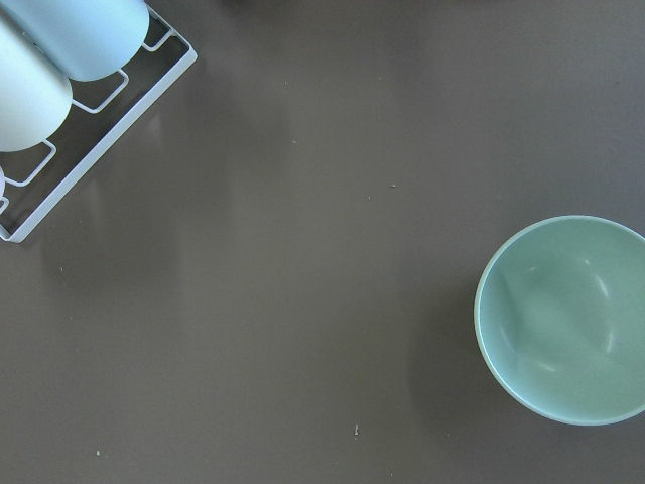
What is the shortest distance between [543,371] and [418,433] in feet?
0.34

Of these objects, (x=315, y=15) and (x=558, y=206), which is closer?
(x=558, y=206)

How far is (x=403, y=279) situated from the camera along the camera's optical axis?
0.37 meters

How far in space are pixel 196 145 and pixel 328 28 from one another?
152 mm

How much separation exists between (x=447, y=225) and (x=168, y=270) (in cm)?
23.2

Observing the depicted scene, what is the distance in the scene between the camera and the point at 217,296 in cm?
38.5

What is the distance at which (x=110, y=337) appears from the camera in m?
0.39

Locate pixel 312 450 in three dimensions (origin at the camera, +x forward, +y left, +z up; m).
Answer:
(0.364, 0.008, -0.159)

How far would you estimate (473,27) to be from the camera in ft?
1.29

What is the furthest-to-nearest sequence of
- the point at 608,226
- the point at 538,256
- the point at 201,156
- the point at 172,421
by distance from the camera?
the point at 201,156 → the point at 172,421 → the point at 538,256 → the point at 608,226

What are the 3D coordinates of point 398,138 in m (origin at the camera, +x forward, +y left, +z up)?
(0.387, -0.062, 0.088)

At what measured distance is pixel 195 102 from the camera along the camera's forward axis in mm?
407

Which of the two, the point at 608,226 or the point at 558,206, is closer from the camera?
the point at 608,226

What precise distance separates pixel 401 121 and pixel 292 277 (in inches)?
6.19

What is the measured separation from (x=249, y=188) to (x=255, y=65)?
0.11 m

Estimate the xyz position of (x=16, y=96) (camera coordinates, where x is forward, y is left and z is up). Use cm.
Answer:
(29.5, 19.4, 9.4)

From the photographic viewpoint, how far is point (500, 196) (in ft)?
1.23

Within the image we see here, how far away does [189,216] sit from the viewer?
0.40 m

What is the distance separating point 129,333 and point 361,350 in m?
0.19

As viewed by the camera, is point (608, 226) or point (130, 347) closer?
point (608, 226)

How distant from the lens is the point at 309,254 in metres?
0.38

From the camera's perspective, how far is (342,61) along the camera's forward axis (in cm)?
39.9

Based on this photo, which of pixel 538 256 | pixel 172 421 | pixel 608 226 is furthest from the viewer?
pixel 172 421
